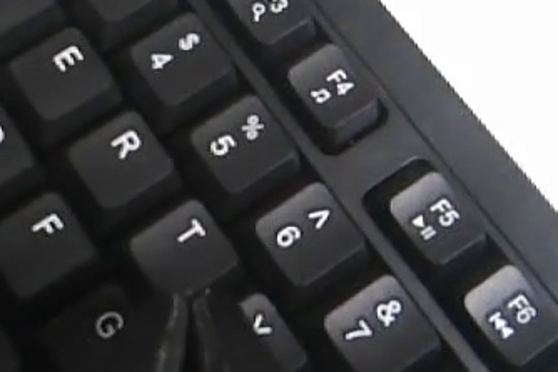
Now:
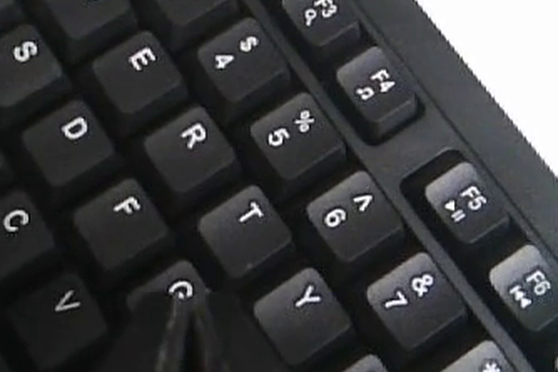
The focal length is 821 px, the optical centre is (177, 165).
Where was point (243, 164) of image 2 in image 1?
[182, 176]
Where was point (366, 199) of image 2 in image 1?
[323, 214]
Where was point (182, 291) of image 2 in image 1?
[112, 323]
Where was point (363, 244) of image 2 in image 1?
[320, 266]
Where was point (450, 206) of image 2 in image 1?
[418, 221]
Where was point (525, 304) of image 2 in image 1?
[507, 334]
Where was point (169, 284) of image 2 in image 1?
[95, 315]
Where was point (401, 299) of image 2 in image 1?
[365, 329]
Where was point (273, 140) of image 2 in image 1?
[216, 149]
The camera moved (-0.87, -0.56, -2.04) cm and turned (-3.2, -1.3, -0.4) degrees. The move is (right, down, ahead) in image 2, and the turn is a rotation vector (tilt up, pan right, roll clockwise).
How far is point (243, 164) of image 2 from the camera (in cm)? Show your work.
In image 1: (182, 176)
Lens distortion: small
Without the rotation = (182, 176) rotated by (3.2, 1.3, 0.4) degrees = (201, 130)
Shift in x = 201 - 243 = -42 px
Pixels from centre = 201 - 177 = 24 px
Depth = (focal length * move right - pixels from centre * move ahead) / shift = (821 * (-0.87) - 24 * (-2.04)) / (-42) = (-714.27 - (-48.96)) / (-42) = -665.31 / (-42) = 15.8 cm
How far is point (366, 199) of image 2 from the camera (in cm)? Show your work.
In image 1: (323, 214)
Lens distortion: small
Without the rotation = (323, 214) rotated by (3.2, 1.3, 0.4) degrees = (342, 169)
Shift in y = 169 - 199 = -30 px
Pixels from centre = 169 - 165 = 4 px
Depth = (focal length * move down - pixels from centre * move ahead) / shift = (821 * (-0.56) - 4 * (-2.04)) / (-30) = (-459.76 - (-8.16)) / (-30) = -451.6 / (-30) = 15.1 cm
